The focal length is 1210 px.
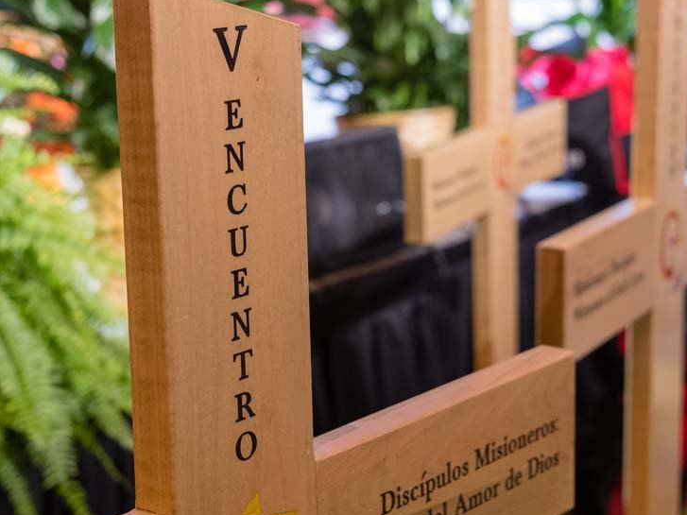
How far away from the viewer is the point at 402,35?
8.24ft

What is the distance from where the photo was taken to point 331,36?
12.5 feet

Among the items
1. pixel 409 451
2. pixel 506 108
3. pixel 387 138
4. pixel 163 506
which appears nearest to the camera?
pixel 163 506

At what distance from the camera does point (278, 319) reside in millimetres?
689

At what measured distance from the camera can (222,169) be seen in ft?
2.10

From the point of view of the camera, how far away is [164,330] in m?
0.62

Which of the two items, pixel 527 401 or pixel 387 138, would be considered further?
pixel 387 138

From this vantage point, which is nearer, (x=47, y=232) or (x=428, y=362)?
(x=47, y=232)

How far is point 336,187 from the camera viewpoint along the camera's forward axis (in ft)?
6.21

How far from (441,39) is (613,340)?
0.75 m

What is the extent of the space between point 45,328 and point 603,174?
1.54 metres

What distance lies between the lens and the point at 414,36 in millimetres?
2524

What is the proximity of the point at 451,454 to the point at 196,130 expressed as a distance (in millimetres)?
337

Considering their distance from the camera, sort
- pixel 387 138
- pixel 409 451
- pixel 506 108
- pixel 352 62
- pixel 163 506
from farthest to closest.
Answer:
1. pixel 352 62
2. pixel 387 138
3. pixel 506 108
4. pixel 409 451
5. pixel 163 506

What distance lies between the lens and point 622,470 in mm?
2136

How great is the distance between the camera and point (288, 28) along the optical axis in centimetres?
67

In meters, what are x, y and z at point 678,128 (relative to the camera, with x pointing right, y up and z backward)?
(0.37, 0.14, -1.34)

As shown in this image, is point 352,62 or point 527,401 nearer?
point 527,401

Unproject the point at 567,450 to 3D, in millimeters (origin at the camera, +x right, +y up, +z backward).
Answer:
(180, -155, -972)

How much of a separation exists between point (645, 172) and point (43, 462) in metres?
0.69

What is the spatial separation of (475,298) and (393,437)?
827 mm

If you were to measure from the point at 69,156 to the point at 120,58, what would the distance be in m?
1.07

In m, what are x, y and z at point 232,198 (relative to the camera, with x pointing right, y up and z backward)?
(-0.06, 0.03, -0.65)
